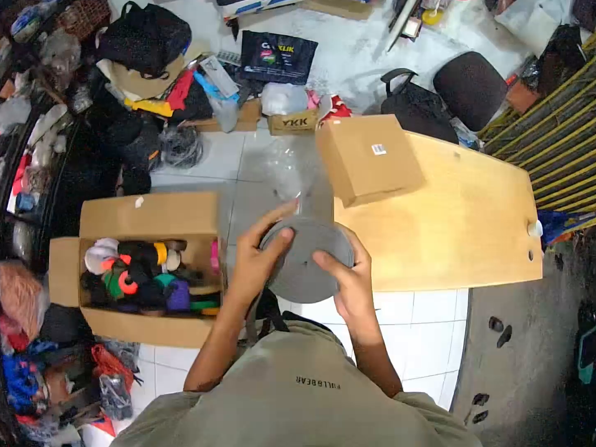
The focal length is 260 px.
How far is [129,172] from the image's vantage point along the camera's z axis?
4.544 feet

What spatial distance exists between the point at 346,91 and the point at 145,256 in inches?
63.31

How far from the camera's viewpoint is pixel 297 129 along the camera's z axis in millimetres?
1615

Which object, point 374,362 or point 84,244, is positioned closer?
point 374,362

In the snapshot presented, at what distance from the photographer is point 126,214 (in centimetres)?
85.2

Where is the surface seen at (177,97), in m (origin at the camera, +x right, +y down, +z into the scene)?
(-0.653, -0.707, 1.169)

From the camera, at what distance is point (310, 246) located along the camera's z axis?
35.6 centimetres

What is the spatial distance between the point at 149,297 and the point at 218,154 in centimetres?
106.1

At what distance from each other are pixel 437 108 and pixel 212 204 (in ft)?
5.158

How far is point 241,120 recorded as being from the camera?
4.837 feet

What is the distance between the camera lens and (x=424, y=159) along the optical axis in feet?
2.614

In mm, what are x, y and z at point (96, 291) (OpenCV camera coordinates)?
(-867, 287, 813)

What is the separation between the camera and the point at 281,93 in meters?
1.433

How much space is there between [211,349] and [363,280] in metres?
0.257

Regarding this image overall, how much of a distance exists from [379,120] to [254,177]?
1007 mm

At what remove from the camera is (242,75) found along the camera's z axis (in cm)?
133.5

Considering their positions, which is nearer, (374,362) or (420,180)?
(374,362)

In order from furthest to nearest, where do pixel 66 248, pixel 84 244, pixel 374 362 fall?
pixel 84 244 > pixel 66 248 > pixel 374 362

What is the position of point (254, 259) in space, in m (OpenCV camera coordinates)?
(-0.059, 0.048, 0.342)

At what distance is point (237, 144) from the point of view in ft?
5.389

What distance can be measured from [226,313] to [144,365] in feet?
4.956

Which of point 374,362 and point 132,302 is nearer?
point 374,362

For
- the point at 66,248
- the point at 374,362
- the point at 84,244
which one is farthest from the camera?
the point at 84,244
